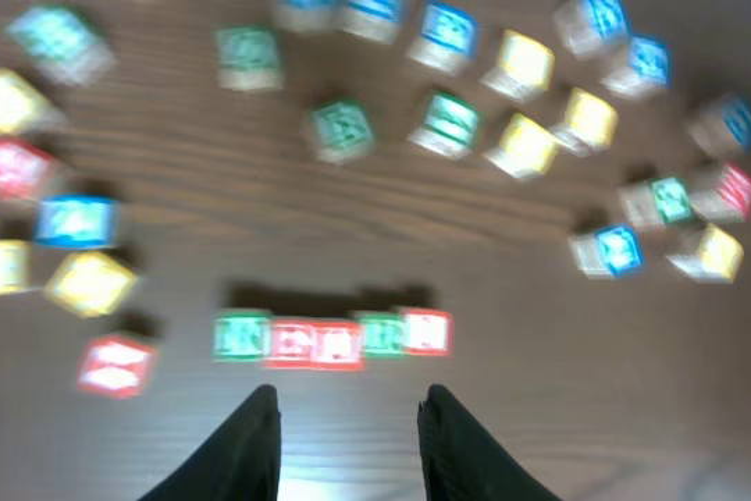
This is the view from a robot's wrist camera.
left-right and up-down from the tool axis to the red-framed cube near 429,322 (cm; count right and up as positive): 6, -11
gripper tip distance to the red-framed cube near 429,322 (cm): 22
